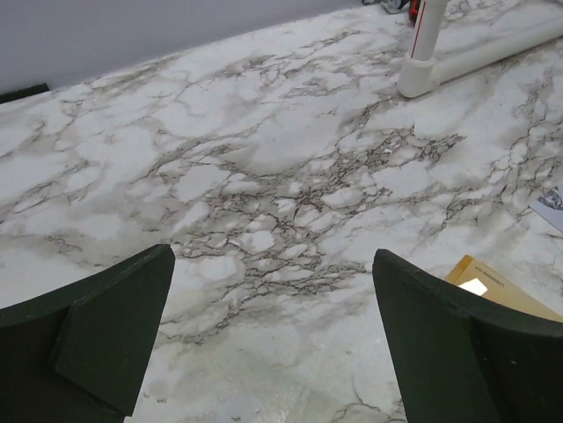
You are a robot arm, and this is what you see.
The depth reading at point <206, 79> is 18.1 in.
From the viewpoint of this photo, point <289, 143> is 15.1 in away.
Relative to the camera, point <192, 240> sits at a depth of 12.4 in.
